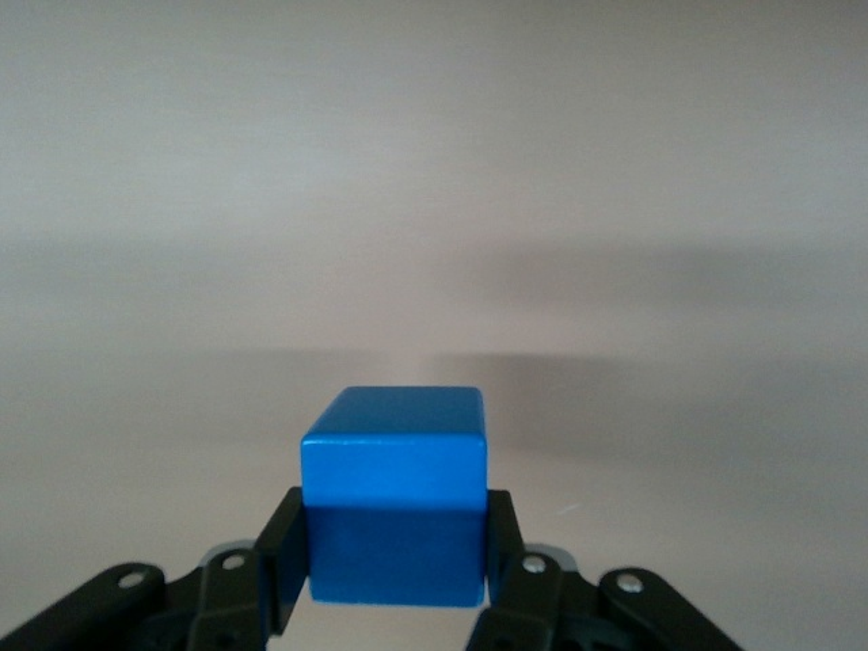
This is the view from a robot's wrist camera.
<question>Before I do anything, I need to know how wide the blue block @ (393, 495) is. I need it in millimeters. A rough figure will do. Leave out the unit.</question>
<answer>48</answer>
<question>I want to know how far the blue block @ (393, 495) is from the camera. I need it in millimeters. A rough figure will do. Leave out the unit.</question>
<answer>134</answer>
